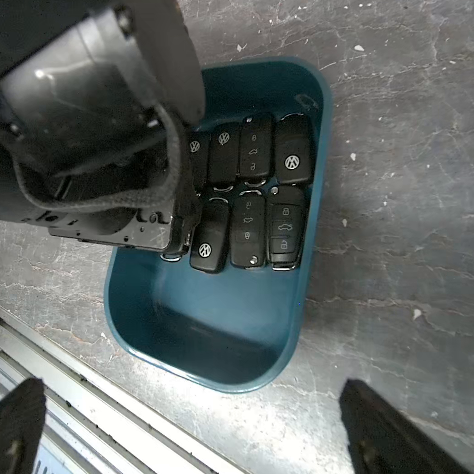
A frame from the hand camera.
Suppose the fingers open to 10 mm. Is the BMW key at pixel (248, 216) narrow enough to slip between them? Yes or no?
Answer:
no
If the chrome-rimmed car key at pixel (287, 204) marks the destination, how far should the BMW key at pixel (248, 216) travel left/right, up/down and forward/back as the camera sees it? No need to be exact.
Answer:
right by 31 mm, up by 9 mm and back by 17 mm
